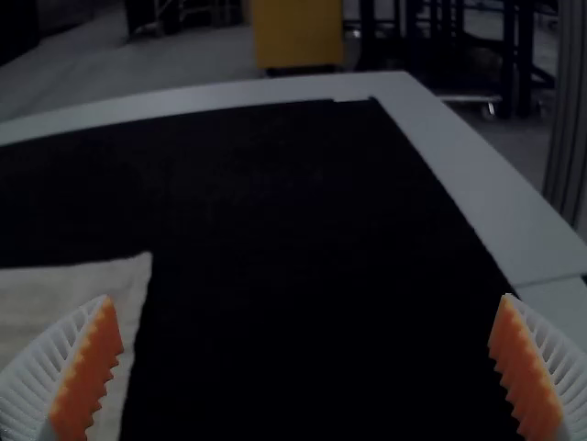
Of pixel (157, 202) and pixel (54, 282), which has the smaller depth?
pixel (54, 282)
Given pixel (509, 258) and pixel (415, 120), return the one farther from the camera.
pixel (415, 120)
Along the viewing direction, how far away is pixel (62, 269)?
464 mm
